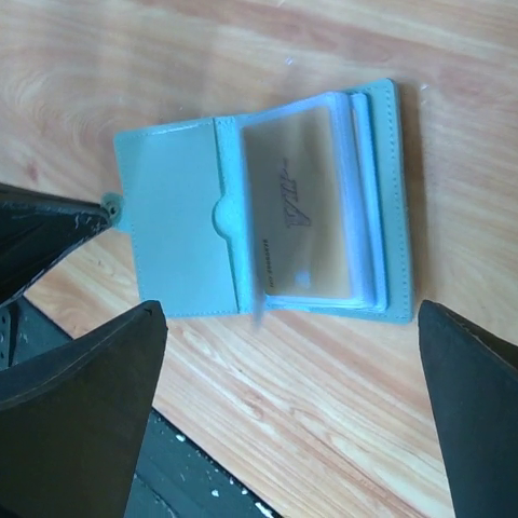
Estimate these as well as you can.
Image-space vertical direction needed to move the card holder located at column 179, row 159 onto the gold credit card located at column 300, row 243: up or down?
down

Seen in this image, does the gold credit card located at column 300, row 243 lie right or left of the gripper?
right

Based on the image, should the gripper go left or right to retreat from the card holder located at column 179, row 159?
right

